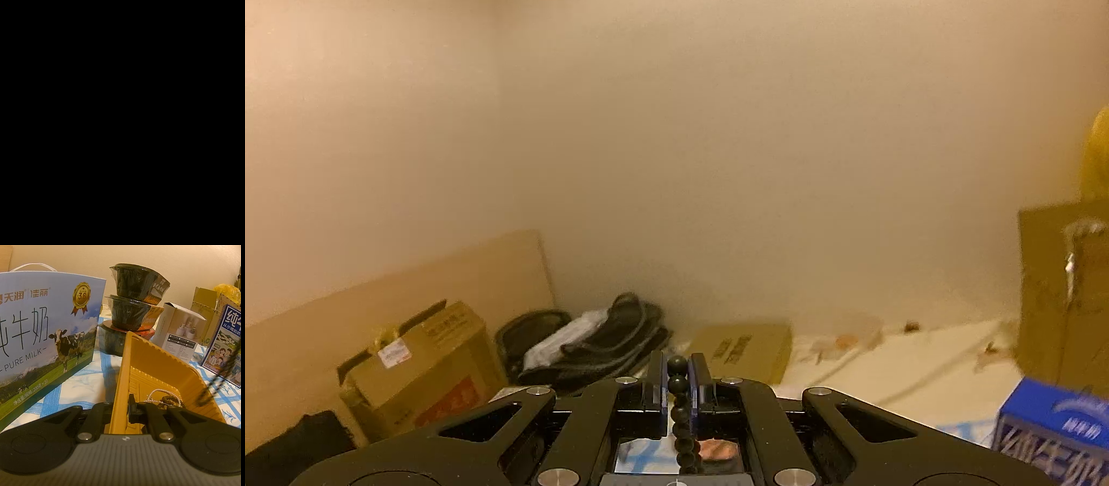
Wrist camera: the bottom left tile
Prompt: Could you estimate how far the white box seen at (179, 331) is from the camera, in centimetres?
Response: 41.7

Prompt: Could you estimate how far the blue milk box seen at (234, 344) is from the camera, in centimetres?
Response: 39.7

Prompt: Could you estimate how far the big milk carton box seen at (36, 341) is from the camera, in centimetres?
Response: 16.2

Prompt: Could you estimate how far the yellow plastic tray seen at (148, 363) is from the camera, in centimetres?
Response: 30.9

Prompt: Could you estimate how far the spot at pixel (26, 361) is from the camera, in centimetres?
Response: 15.6

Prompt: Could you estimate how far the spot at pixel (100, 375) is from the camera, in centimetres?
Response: 30.5

